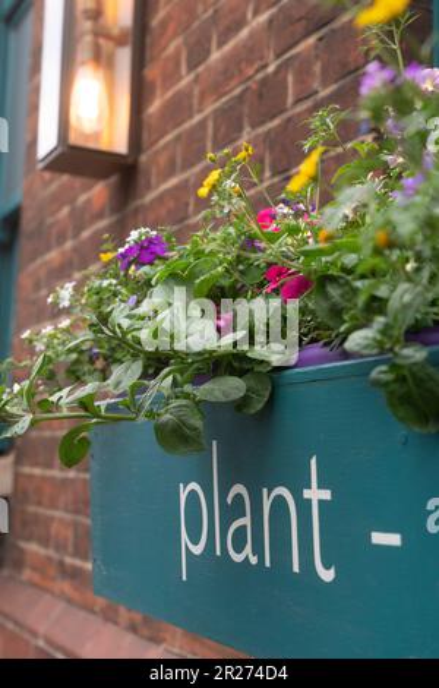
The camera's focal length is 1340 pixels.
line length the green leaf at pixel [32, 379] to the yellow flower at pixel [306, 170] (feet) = 1.3
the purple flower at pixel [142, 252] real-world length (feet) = 0.2
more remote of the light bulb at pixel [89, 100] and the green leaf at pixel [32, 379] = light bulb
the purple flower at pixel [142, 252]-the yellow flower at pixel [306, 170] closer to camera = yellow flower
